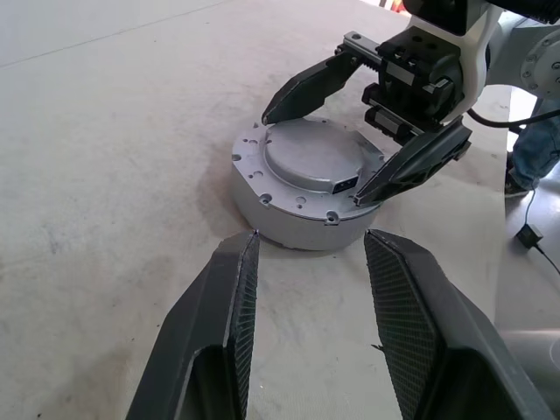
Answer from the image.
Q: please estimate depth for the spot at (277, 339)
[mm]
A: Depth: 153 mm.
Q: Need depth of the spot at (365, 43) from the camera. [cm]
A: About 19.9 cm from the camera.
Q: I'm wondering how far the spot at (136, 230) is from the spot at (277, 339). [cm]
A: Best guess: 9.1 cm.
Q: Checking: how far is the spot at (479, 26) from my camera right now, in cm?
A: Looks like 17.2 cm.
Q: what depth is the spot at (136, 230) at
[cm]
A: I'd estimate 17.8 cm.
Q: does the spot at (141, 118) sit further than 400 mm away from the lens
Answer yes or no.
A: No
